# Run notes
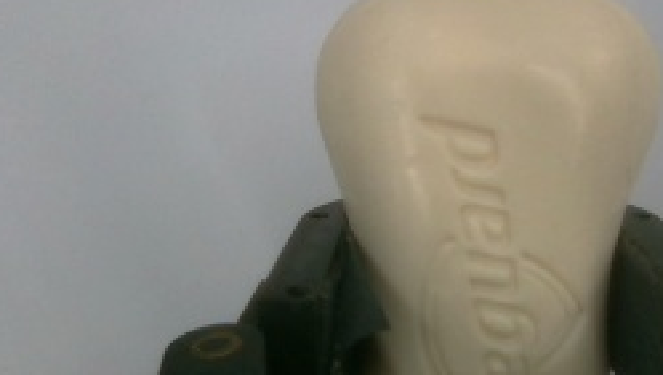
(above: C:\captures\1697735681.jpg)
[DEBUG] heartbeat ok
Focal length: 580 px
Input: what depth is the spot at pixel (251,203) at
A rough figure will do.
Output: It's about 192 mm away.
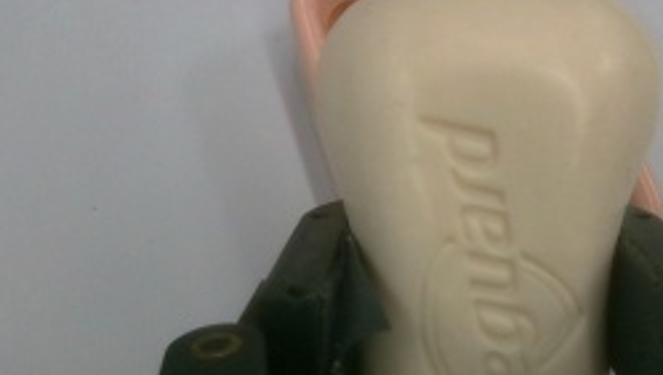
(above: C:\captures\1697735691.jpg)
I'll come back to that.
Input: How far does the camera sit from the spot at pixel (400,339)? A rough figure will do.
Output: Estimated at 82 mm.
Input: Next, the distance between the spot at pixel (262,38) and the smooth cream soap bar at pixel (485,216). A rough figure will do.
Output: approx 151 mm
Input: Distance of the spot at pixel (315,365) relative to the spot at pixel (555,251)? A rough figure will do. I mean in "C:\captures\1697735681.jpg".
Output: Straight line: 36 mm.
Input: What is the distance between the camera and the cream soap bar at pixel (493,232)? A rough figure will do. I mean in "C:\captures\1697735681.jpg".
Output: 77 mm.
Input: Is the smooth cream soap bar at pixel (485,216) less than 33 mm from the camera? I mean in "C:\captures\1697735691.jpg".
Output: no
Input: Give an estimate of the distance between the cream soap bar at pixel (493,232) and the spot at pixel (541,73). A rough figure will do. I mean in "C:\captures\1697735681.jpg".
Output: About 23 mm apart.
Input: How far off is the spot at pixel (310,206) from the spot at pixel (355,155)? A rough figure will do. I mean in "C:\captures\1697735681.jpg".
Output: Close to 107 mm.
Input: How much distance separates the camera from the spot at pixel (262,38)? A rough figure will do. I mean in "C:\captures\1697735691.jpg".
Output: 210 mm from the camera.
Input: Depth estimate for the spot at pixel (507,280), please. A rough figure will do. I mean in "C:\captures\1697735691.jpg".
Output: Roughly 78 mm.
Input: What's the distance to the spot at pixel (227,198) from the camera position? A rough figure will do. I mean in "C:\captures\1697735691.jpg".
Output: It's 195 mm away.
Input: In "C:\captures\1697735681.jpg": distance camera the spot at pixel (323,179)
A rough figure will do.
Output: Maybe 190 mm.
